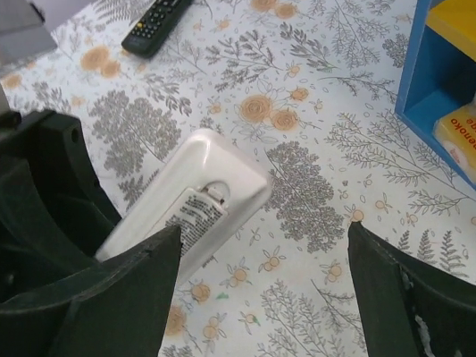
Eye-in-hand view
Along the tool axis, the white remote control at (210,187) sits beyond the tool tip by 2.3 cm.
In the left-right direction, the white remote control at (210,187) is displaced from the claw by 2.5 cm left.
